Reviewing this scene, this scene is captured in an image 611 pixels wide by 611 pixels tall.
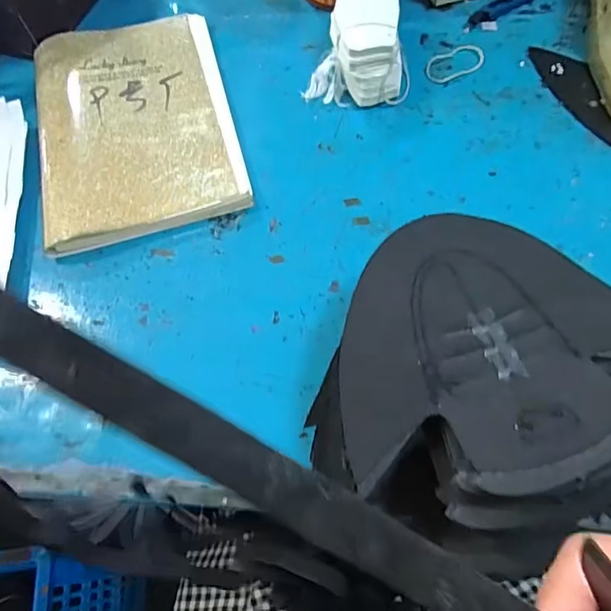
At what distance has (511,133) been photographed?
43.9 cm

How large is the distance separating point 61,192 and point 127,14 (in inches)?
10.38

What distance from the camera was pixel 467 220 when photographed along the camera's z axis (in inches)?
12.68

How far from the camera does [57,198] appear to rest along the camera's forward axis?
42.1 cm

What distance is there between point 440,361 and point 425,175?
8.37 inches

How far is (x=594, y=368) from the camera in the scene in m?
0.258

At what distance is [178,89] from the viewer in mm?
469

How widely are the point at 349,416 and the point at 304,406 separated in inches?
3.20

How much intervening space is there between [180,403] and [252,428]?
0.830ft

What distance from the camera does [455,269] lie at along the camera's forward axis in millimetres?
301

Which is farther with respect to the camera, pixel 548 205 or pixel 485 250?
pixel 548 205

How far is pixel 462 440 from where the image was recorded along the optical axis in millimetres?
246

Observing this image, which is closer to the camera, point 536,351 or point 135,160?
point 536,351

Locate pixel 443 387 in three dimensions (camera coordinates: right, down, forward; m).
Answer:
(0.075, 0.045, 0.265)

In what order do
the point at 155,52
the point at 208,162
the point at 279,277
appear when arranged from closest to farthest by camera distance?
the point at 279,277, the point at 208,162, the point at 155,52

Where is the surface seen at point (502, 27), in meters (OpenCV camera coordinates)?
(0.199, -0.281, 0.494)

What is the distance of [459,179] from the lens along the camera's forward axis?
0.421 meters

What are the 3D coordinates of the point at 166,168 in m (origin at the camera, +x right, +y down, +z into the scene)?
(-0.123, -0.121, 0.431)

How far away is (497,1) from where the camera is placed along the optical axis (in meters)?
0.506

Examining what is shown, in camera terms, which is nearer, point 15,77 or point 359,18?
point 359,18

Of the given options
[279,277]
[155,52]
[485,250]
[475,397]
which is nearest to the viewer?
[475,397]

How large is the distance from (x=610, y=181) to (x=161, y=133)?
0.393 metres

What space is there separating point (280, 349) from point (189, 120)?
0.239 m
